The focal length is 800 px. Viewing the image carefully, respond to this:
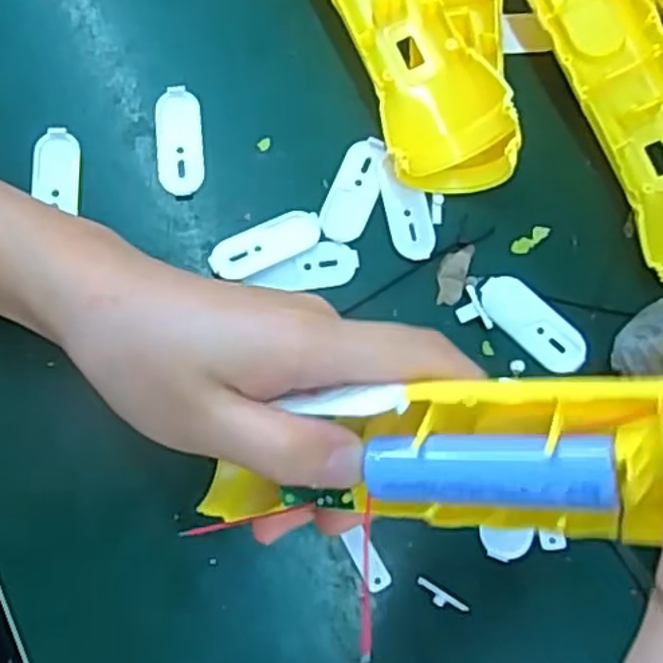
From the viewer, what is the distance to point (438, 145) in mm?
336

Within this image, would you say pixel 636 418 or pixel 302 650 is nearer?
pixel 636 418

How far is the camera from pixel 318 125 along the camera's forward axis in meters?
0.353

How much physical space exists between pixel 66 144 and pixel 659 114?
25.7cm

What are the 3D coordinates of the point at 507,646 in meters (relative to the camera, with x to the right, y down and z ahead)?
(0.066, 0.118, 0.321)

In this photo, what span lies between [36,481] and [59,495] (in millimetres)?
11

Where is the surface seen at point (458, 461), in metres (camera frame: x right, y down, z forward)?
(0.034, 0.034, 0.223)

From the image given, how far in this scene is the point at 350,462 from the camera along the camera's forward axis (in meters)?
0.233

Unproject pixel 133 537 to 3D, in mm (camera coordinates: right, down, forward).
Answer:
(-81, 82, 325)

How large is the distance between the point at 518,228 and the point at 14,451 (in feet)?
0.766

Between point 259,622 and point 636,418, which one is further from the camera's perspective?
point 259,622

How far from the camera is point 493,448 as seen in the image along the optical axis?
220mm

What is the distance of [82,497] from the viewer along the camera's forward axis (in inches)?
12.84

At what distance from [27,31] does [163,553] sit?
9.53 inches

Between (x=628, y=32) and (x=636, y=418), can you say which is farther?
(x=628, y=32)

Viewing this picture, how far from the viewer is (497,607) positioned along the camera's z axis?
1.061 ft

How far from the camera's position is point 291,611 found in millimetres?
322

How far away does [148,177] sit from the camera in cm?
34.3

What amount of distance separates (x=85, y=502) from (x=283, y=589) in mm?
87

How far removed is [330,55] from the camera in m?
0.359

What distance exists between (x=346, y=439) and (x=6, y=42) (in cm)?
25.6
